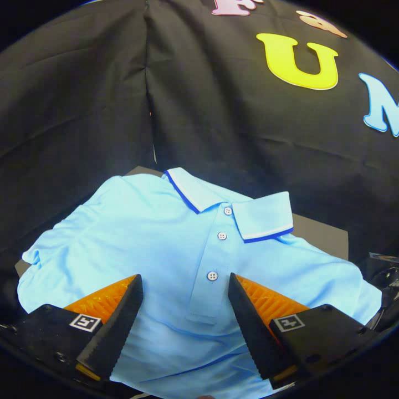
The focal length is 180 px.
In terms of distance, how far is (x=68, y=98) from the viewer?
15.29 inches

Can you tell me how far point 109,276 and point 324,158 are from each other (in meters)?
0.79

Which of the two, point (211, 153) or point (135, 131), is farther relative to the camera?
point (211, 153)

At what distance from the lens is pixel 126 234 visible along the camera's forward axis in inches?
7.11

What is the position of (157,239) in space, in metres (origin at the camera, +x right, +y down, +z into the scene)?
(-0.042, 0.046, 0.175)

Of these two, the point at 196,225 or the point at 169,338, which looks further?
the point at 196,225

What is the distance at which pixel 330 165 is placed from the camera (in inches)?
23.12

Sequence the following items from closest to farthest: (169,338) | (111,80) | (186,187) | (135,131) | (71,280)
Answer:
(169,338)
(71,280)
(186,187)
(111,80)
(135,131)

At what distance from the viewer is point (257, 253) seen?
156mm

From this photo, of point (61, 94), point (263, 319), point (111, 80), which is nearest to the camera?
point (263, 319)

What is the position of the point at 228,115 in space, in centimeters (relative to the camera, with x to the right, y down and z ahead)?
(12.1, -39.2, 66.0)

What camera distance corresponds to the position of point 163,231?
0.18 metres

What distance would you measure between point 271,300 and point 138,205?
7.44 inches

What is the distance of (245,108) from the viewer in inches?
24.28

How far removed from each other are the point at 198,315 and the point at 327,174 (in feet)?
2.51

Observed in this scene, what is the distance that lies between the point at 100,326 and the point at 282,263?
14.9cm

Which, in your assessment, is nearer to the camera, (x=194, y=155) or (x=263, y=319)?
(x=263, y=319)

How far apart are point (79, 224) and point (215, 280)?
18.2 cm

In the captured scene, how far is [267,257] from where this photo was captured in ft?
0.49

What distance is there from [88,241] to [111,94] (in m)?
0.63

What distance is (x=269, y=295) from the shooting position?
0.10 metres

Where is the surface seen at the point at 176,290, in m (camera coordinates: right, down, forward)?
(-0.018, 0.086, 0.131)

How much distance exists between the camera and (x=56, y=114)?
0.38 metres
